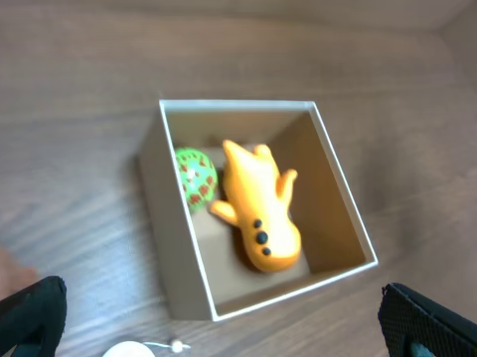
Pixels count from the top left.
Distance of the yellow toy at [258, 189] from the gripper fingertips? Give it in cm. Tell me briefly. Answer: From the fingertips, the distance to the yellow toy at [258, 189] comes to 25cm.
